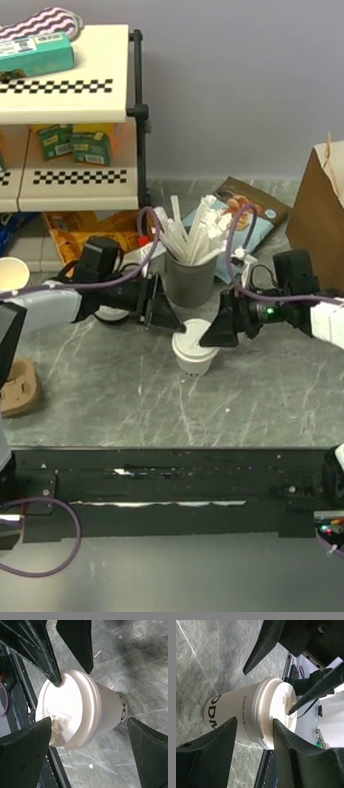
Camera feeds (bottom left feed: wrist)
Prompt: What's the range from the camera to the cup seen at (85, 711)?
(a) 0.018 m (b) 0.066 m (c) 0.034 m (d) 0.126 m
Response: d

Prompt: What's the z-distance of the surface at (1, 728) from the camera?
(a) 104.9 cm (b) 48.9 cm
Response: b

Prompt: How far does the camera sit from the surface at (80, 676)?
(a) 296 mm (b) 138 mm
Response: b

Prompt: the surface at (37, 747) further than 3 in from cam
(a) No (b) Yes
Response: b

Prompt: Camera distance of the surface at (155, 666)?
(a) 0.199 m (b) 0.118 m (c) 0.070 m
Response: a

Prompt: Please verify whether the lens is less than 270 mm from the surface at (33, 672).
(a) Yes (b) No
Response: b

